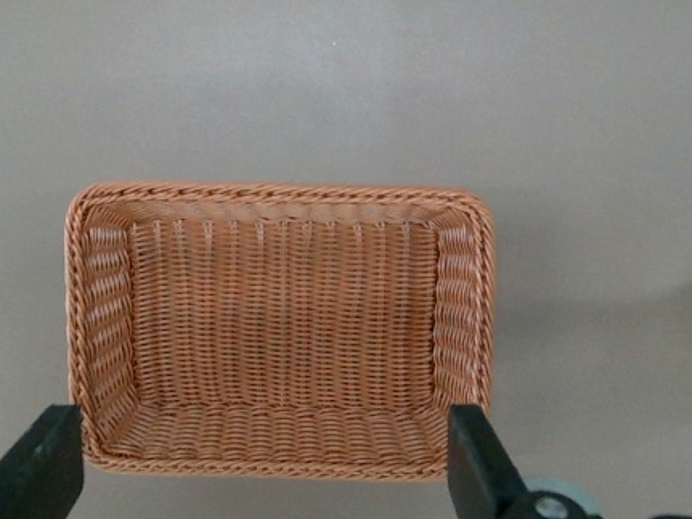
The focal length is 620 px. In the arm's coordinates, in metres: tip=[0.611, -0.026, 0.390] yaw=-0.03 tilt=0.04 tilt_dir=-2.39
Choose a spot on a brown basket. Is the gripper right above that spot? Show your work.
Brown basket: pixel (265, 330)
Where the gripper would land: (306, 206)
Gap right in the picture ≈ -0.039 m
Gap up in the picture ≈ -0.114 m
Picture right, in the arm's axes = (cos(yaw), sin(yaw)) = (cos(-0.03), sin(-0.03)) = (1.000, -0.030)
Picture up, in the arm's axes = (-sin(yaw), cos(yaw)) = (0.030, 1.000)
Move = gap right · picture right + gap up · picture up = -0.039 · (1.000, -0.030) + (-0.114) · (0.030, 1.000) = (-0.042, -0.113) m
Goal = tip + move = (0.611, -0.026) + (-0.042, -0.113) = (0.569, -0.139) m
Length of the move = √((-0.042)² + (-0.113)²) = 0.121 m
Lined up (within 0.02 m)? 0.121 ≥ 0.02, so no
